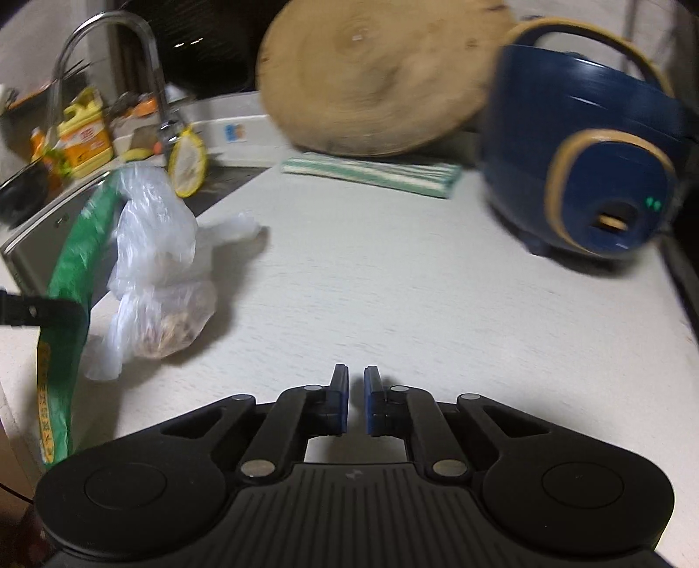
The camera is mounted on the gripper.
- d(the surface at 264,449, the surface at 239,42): 595mm
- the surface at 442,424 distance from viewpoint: 75mm
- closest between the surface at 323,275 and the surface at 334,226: the surface at 323,275
